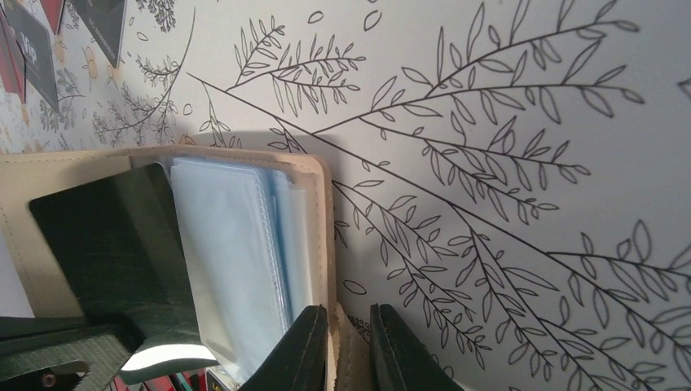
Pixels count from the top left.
Q: Could you estimate how far pixel (291, 294) is from the camera?
A: 10.7 centimetres.
Q: Could you estimate how far pixel (121, 68) is from the camera?
A: 15.8 centimetres.
Q: Could you estimate how far pixel (340, 195) is from the camera?
A: 9.4 centimetres.
Q: Could you estimate how far pixel (114, 309) is from the camera?
A: 14.2 centimetres.
Q: Could you estimate how far pixel (166, 187) is from the camera?
A: 12.9 centimetres.
Q: Could you estimate how far pixel (127, 374) is from the camera?
A: 15.1 centimetres.
